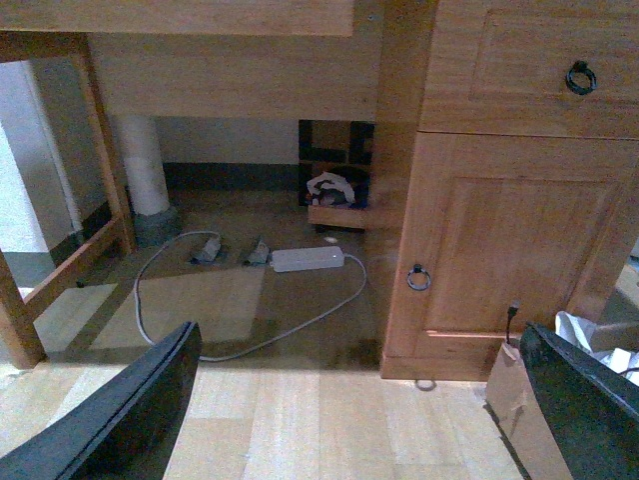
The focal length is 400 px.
How far do you reckon point 432,451 is from point 551,300, in millimetres? 346 millimetres.
the depth at point 238,392, in millimetres? 783 millimetres.
Which object has the greater depth, point 252,313 or point 432,451? Point 252,313.
how far point 344,436 from point 463,104
Measure in millimetres. 580 millimetres.
Give the depth of point 551,300 relative to the camera. Measure in millimetres. 723 millimetres.
How far into the scene is point 115,386, counting from the camera, in millimetres? 75 millimetres.
Depth estimate for point 463,104, please. Measure in millimetres. 536 millimetres.
